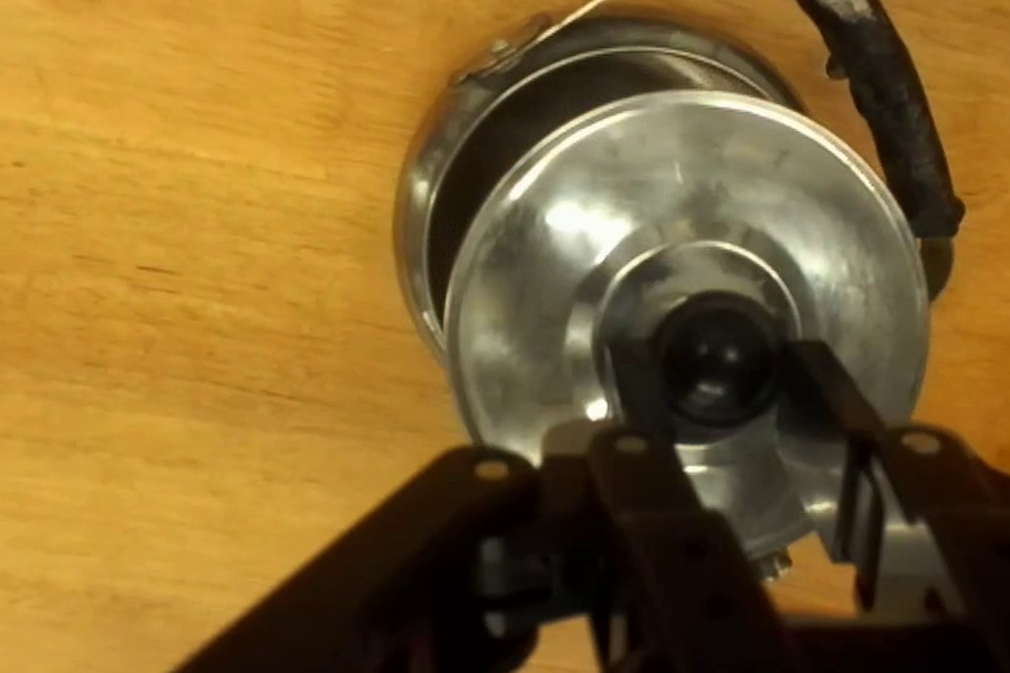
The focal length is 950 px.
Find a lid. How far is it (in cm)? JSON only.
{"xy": [691, 194], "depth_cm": 17.5}
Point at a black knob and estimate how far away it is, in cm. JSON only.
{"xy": [715, 335], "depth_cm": 16.4}
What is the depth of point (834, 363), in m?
0.155
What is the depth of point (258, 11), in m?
0.266
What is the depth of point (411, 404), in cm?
30.6
